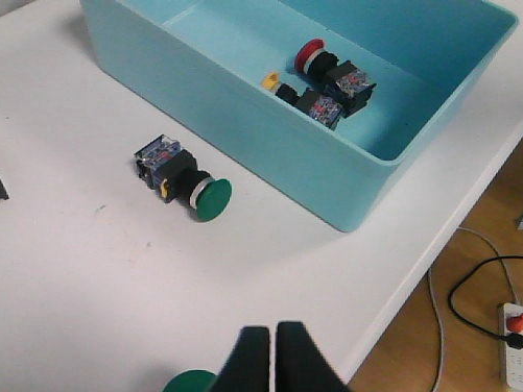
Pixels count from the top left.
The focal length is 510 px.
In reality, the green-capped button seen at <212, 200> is 3.6 centimeters wide.
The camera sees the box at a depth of 38.1 centimeters.
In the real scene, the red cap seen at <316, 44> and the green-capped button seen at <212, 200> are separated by 20.5 centimeters, point to point.
